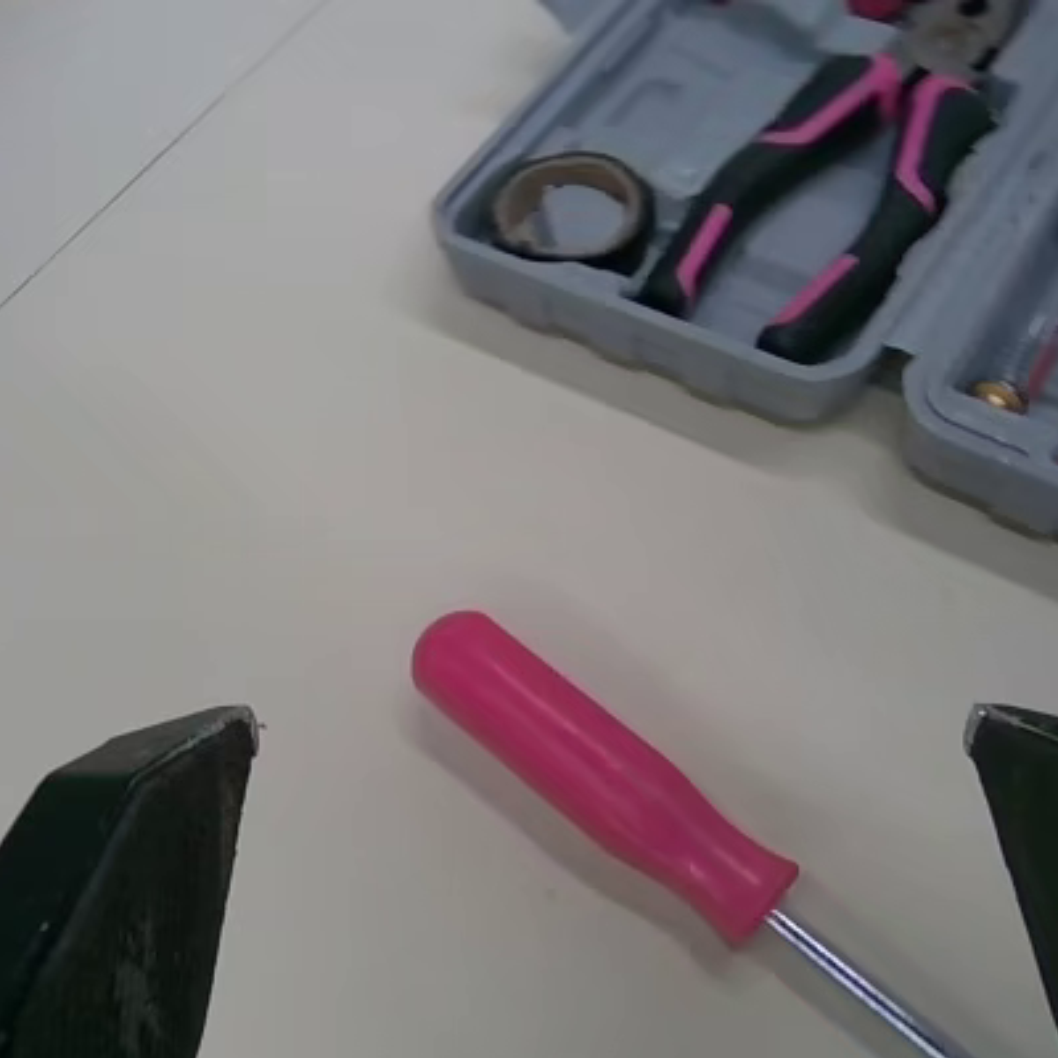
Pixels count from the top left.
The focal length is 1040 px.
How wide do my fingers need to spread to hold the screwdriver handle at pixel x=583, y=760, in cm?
I'd put it at 2.0 centimetres.
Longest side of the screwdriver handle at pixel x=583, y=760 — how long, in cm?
8.4 centimetres.
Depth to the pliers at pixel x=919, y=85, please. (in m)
0.259 metres from the camera.
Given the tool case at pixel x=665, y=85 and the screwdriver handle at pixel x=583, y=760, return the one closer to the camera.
The screwdriver handle, it seems.
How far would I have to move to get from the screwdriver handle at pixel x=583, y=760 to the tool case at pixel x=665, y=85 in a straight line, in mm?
Estimated: 206 millimetres.
